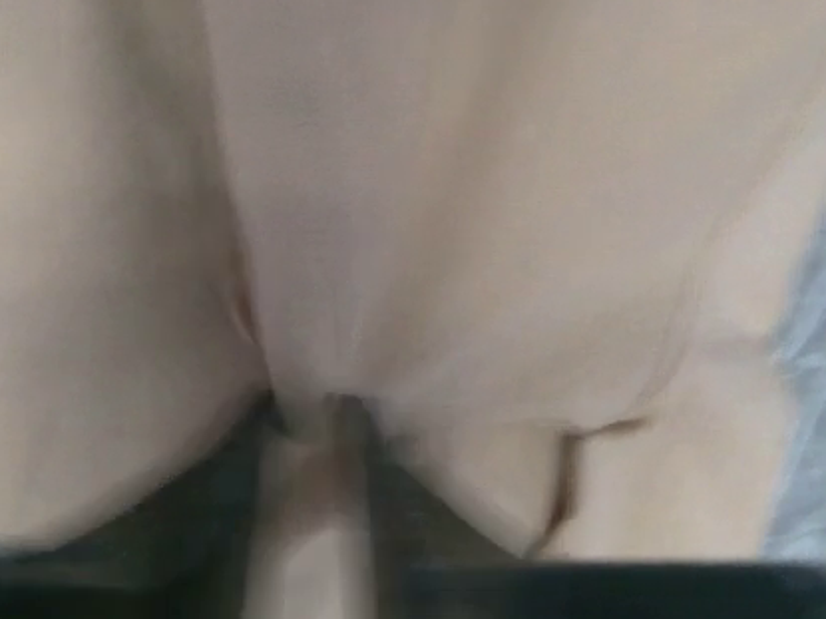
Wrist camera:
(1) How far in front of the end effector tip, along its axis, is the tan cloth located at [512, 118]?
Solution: Depth-wise, along the approach, the tan cloth located at [512, 118] lies in front of the fingers by 5.7 cm.
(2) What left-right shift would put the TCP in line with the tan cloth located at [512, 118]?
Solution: Measured left/right from the fingertips, the tan cloth located at [512, 118] sits 4.1 cm to the right.
